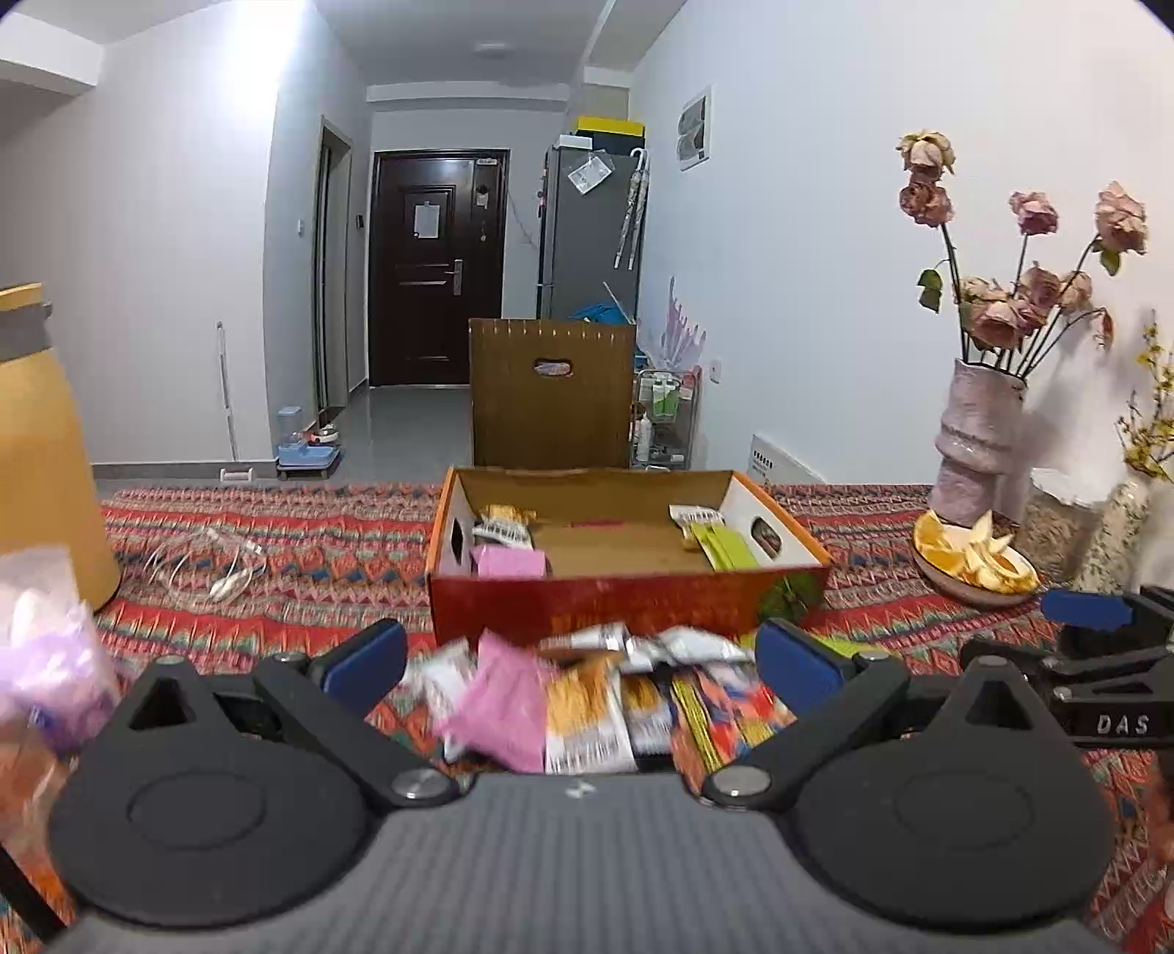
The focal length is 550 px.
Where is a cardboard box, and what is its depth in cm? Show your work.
Pixel: (552, 385)
Endpoints: (471, 394), (632, 394)
Size in the image = 632 − 471 = 161 px
True size ≈ 37.7 cm
Distance from the camera = focal length × true size / size in the image = 550 × 37.7 / 161 = 128.8 cm
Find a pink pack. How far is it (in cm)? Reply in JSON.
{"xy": [499, 717], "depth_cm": 30.8}
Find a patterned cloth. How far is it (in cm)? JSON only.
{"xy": [348, 551], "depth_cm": 53.2}
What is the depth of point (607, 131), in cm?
271.7
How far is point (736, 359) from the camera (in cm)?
181.1
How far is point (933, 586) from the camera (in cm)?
52.0
